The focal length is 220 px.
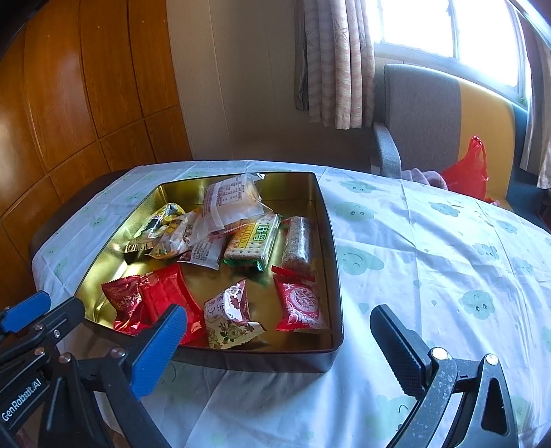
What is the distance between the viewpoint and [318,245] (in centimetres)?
26.9

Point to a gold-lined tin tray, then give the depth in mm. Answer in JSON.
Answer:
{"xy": [331, 249], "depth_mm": 195}

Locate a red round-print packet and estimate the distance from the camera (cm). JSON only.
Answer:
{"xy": [301, 302], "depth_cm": 17.7}

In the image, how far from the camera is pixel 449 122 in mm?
696

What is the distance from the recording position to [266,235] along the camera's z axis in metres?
0.27

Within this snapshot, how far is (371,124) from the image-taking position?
38.67 inches

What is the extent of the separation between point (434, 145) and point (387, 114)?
0.26 m

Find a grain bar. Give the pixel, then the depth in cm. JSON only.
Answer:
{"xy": [297, 242], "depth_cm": 23.8}

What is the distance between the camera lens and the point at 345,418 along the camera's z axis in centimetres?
11.1

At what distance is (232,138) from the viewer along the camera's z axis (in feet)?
5.03

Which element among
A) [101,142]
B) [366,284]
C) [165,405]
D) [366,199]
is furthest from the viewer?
[101,142]

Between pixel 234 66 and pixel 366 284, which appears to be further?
pixel 234 66

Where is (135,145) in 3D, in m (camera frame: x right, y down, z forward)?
(-0.951, -0.553, 1.206)

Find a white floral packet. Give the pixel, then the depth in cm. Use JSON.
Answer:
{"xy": [232, 315], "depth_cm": 16.9}

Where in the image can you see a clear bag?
[230, 202]

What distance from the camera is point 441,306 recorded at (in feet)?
0.59

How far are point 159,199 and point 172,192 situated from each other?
2.9 cm

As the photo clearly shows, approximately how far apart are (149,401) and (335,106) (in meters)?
1.12

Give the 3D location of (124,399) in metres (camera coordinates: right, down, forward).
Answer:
(-0.045, 0.049, 0.036)

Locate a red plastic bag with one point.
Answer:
(465,166)

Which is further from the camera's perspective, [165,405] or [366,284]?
[366,284]

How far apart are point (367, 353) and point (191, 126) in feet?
6.18

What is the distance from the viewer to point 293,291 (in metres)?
0.19
